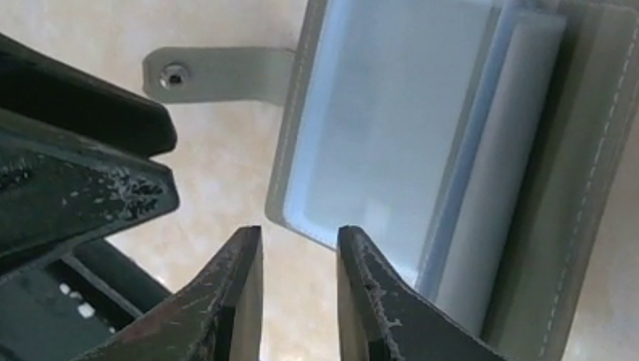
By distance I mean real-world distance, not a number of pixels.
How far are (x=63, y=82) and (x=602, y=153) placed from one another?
0.484ft

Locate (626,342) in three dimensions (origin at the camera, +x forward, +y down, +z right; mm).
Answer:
(198, 45, 87)

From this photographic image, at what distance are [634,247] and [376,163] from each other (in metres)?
0.080

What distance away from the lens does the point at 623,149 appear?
19.2cm

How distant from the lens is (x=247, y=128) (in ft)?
0.884

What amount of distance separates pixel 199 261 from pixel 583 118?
16.7 cm

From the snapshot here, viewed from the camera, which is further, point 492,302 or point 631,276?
point 492,302

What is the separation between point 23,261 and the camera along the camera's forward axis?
0.551 ft

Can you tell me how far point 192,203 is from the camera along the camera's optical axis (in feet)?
0.958

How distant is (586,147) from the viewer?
19.7 cm

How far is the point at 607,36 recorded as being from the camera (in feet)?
0.623

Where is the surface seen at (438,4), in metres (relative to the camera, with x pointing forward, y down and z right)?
(0.206, -0.053, 0.035)

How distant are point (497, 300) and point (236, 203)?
110 mm

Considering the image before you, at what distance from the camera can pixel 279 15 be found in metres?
0.254

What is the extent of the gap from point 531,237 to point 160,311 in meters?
0.142

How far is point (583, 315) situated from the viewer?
204mm

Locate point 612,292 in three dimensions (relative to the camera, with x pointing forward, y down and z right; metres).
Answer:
(0.199, 0.032, 0.083)

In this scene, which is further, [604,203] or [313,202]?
[313,202]

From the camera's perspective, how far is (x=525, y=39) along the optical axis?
19.2cm

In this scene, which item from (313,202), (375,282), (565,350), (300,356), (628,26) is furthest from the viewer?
(300,356)

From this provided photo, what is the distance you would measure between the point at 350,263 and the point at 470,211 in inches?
3.68

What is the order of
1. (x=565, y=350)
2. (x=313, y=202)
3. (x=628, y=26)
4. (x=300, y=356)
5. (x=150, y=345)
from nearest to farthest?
(x=150, y=345), (x=628, y=26), (x=565, y=350), (x=313, y=202), (x=300, y=356)

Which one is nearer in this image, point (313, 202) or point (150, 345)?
point (150, 345)
